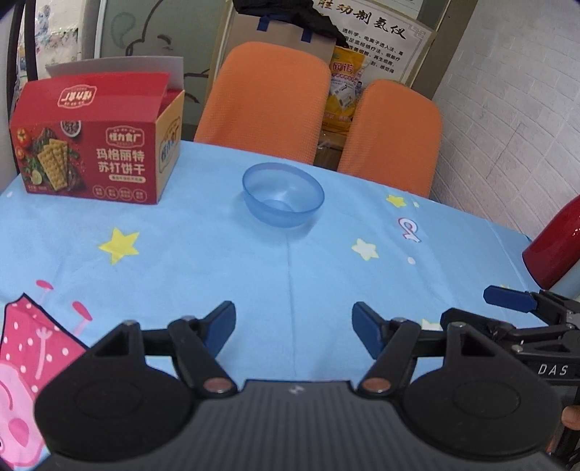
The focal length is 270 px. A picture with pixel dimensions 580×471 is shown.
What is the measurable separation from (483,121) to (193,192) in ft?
3.442

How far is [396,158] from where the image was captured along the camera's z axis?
878 mm

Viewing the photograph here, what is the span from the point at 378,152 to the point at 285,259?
0.712 metres

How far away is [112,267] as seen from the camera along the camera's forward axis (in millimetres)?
218

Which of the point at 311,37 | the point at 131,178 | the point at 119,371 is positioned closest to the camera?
the point at 119,371

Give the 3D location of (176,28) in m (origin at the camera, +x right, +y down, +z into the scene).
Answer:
(-0.584, -1.009, 0.882)

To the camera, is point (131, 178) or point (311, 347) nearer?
point (311, 347)

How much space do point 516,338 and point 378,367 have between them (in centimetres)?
11.3

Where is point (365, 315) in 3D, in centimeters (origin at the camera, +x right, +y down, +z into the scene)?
(3.2, 3.7, 12.6)

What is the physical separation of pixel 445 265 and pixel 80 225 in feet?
1.636

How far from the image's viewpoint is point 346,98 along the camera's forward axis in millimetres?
1056

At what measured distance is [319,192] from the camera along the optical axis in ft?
1.088

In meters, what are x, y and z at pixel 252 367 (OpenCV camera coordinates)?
(-0.039, 0.104, 0.202)

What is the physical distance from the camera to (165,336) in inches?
3.40

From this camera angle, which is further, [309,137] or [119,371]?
[309,137]

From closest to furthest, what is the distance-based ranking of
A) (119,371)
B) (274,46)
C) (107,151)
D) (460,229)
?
(119,371), (107,151), (460,229), (274,46)

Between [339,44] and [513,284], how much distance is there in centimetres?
102.3

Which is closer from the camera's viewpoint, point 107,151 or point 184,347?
point 184,347

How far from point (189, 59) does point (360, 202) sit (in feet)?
3.930

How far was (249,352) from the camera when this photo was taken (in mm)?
211

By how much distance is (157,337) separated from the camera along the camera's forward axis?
0.280ft

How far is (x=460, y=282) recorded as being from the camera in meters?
0.354

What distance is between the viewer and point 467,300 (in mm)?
333
